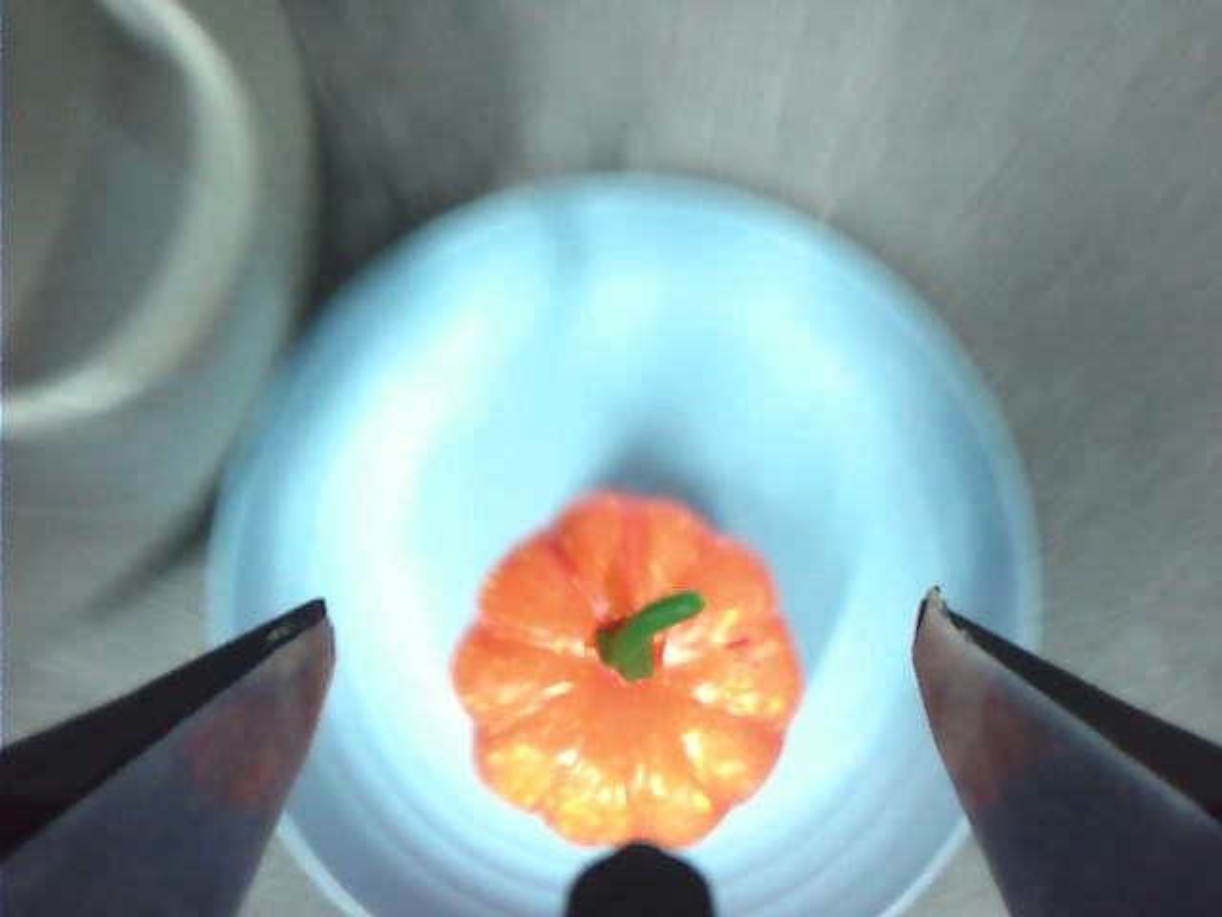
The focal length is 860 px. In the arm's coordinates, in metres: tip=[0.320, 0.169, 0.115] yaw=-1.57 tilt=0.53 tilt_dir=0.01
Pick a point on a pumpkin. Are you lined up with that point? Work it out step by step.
Pumpkin: pixel (631, 673)
Spot straight below the gripper: (624, 616)
Offset right in the image ~ 0.001 m
Offset up in the image ~ -0.012 m
Image right, in the arm's axes = (cos(yaw), sin(yaw)) = (cos(-1.57), sin(-1.57)) = (0.001, -1.000)
Image up, in the arm's axes = (-sin(yaw), cos(yaw)) = (1.000, 0.001)
Move = offset right * image right + offset up * image up = 0.001 * (0.001, -1.000) + (-0.012) * (1.000, 0.001) = (-0.012, -0.001) m
Target = tip + move = (0.320, 0.169) + (-0.012, -0.001) = (0.308, 0.168) m
Distance to move = sqrt((-0.012)**2 + (-0.001)**2) = 0.012 m
Lined up (within 0.02 m)? 0.012 < 0.02, so yes
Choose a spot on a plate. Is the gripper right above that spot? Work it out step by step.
Plate: pixel (634, 333)
Spot straight below the gripper: (624, 616)
Offset right in the image ~ 0.002 m
Offset up in the image ~ 0.076 m
Image right, in the arm's axes = (cos(yaw), sin(yaw)) = (cos(-1.57), sin(-1.57)) = (0.001, -1.000)
Image up, in the arm's axes = (-sin(yaw), cos(yaw)) = (1.000, 0.001)
Move = offset right * image right + offset up * image up = 0.002 * (0.001, -1.000) + 0.076 * (1.000, 0.001) = (0.076, -0.002) m
Target = tip + move = (0.320, 0.169) + (0.076, -0.002) = (0.396, 0.167) m
Distance to move = sqrt(0.076**2 + (-0.002)**2) = 0.076 m
Lined up (within 0.02 m)? 0.076 >= 0.02, so no
